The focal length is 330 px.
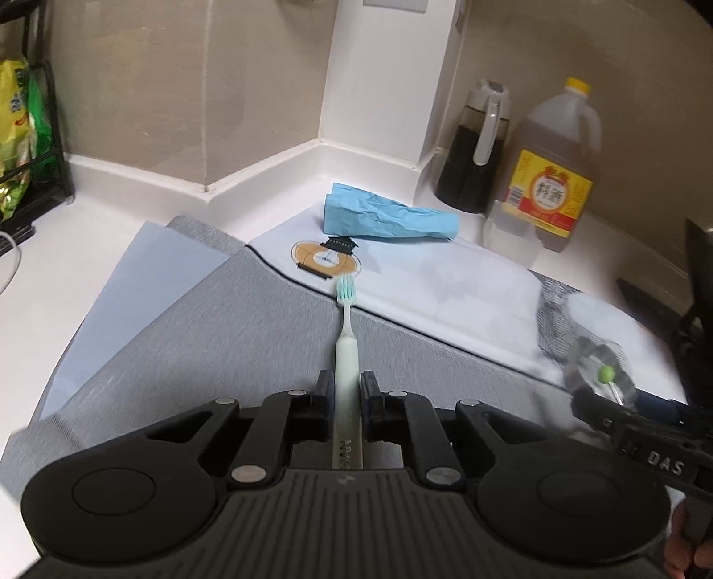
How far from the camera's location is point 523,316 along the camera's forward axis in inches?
10.88

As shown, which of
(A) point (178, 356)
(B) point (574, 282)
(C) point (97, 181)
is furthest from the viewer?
(B) point (574, 282)

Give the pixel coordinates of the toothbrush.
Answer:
[346, 356]

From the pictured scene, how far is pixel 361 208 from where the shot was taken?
0.317 m

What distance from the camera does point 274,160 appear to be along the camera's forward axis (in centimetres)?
34.7

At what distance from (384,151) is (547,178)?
22.7 cm

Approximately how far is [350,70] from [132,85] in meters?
0.268

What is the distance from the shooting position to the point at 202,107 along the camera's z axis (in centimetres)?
22.5

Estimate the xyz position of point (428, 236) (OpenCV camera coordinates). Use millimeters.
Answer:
(83, -63, 335)

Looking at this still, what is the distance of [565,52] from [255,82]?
0.438 m

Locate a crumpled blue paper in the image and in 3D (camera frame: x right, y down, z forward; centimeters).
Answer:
[388, 218], at (3.9, -7.7, 31.9)

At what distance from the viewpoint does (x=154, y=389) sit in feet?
0.546

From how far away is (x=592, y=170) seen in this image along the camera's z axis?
1.104 feet

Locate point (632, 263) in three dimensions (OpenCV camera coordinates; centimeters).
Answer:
(49.5, -5.8, 42.0)

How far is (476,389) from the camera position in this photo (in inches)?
8.46

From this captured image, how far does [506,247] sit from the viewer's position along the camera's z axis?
0.348 meters

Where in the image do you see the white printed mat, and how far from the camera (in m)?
(446,285), 0.298 m

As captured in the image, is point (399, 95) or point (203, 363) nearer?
point (203, 363)

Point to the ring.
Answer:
[597, 368]

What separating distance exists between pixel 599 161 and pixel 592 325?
0.245 m

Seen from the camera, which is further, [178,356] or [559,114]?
[559,114]
